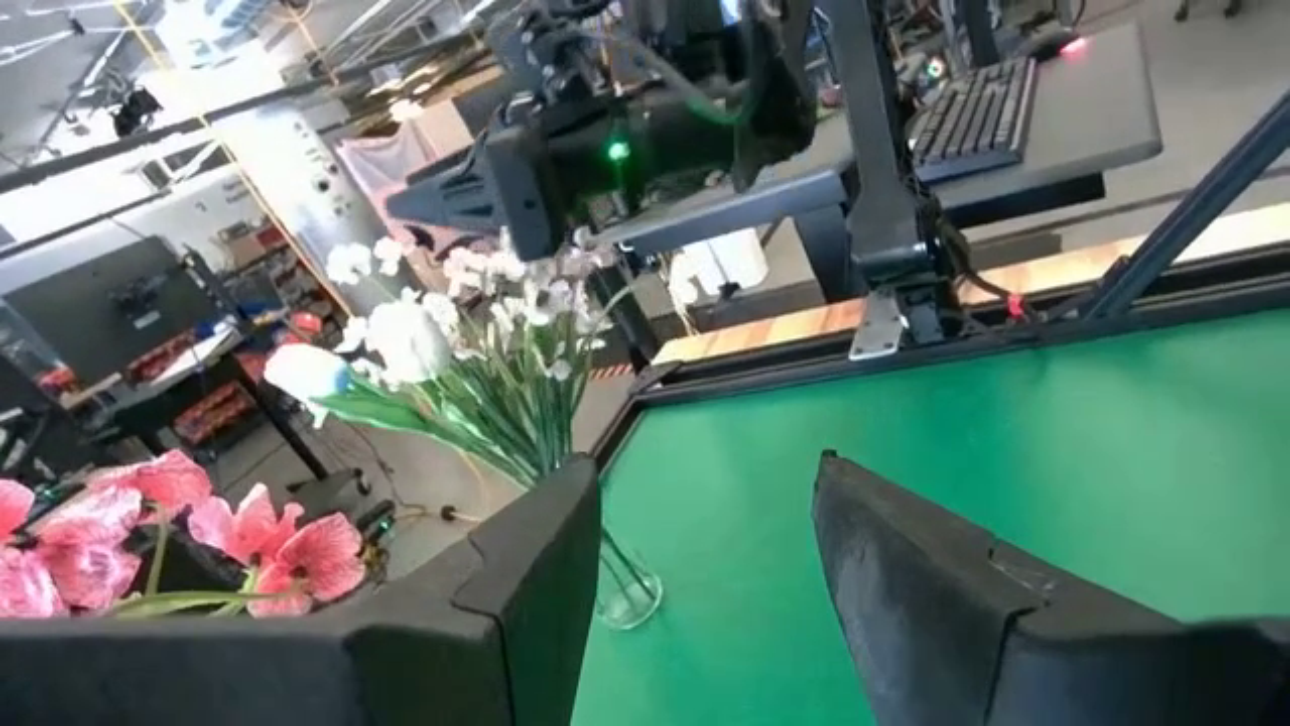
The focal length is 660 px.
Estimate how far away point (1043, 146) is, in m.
0.81
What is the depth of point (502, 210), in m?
0.32
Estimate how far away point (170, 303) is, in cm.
273.8
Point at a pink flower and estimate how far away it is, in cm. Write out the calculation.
Position in the image: (248, 533)
Endpoints: (204, 500), (285, 540)
Size in pixels = √((285 − 204)² + (540 − 500)²) = 90 px
True size ≈ 2.5 cm
Distance from the camera = focal length × true size ÷ size in pixels = 660 × 2.5 ÷ 90 = 18.3 cm
